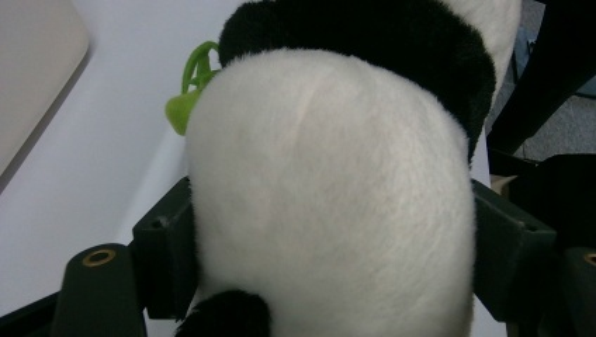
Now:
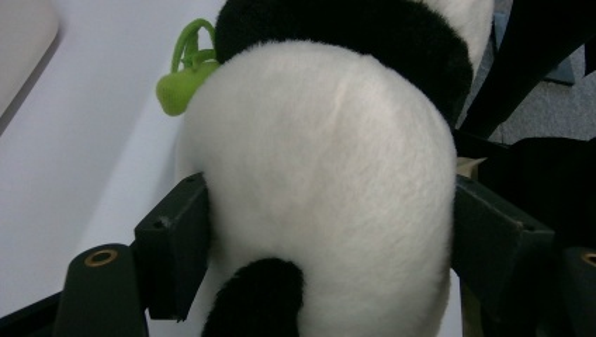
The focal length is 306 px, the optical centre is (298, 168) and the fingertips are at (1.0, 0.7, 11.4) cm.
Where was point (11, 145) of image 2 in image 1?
[39, 160]
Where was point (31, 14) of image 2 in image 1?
[64, 35]
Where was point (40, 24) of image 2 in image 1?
[71, 44]
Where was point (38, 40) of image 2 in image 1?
[69, 59]
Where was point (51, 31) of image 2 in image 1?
[80, 51]
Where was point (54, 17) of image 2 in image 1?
[84, 36]
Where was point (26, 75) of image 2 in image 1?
[55, 92]
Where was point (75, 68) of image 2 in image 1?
[102, 85]
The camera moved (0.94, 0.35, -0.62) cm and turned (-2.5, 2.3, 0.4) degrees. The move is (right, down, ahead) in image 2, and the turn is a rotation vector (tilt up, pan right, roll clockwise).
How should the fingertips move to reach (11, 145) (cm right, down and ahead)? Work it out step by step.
Match in image 1: (39, 160)
Lens distortion: small
With the camera's turn undone = (39, 160) rotated by (2.5, -2.3, -0.4) degrees = (17, 148)
Disparity in x = 17 - 11 = 6 px, too small to triangulate
Depth by eye ~ 20.8 cm
Right of the camera = (x - centre x) * depth / focal length = (11 - 298) * 20.8 / 306 = -19.5 cm
Down from the camera = (y - centre y) * depth / focal length = (145 - 168) * 20.8 / 306 = -1.6 cm
From the fingertips = (right, down, depth) - fingertips = (-19.5, -1.6, 20.8) - (1.0, 0.7, 11.4) = (-20.5, -2.3, 9.4) cm
Between the fingers? no
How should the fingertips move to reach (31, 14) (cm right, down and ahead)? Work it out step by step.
Match in image 1: (64, 35)
Lens distortion: small
With the camera's turn undone = (64, 35) rotated by (2.5, -2.3, -0.4) degrees = (38, 16)
Disparity in x = 38 - 31 = 7 px, too small to triangulate
Depth by eye ~ 21.6 cm
Right of the camera ~ -19.0 cm
Down from the camera ~ -11.0 cm
From the fingertips = (right, down, depth) - fingertips = (-19.0, -11.0, 21.6) - (1.0, 0.7, 11.4) = (-20.0, -11.7, 10.2) cm
Between the fingers? no
